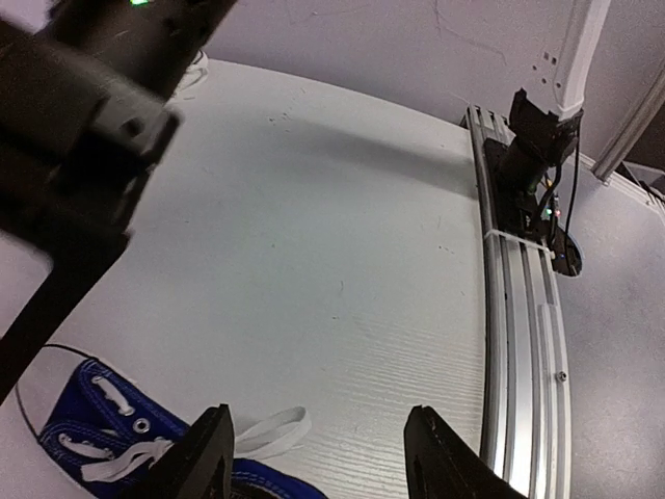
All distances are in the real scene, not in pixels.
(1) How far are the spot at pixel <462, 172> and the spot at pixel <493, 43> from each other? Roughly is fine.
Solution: 0.24m
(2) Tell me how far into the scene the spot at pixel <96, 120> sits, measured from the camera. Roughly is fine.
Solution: 0.06m
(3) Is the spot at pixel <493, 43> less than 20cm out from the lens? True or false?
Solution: false
